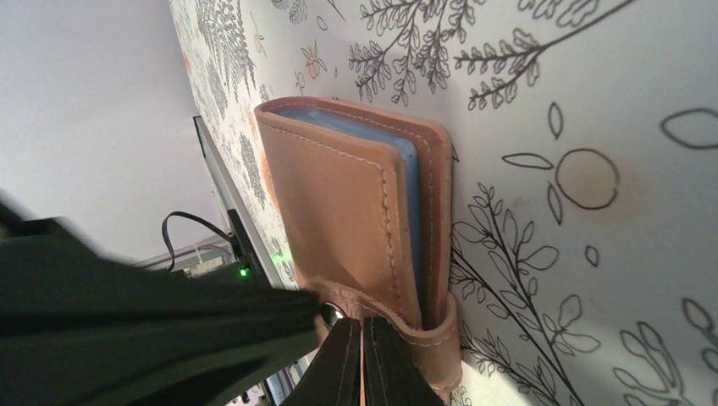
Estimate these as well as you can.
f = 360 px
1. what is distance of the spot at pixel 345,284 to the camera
0.104 meters
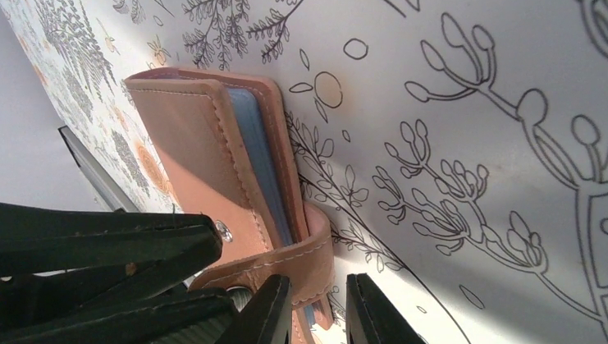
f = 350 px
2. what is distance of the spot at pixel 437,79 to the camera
0.061 meters
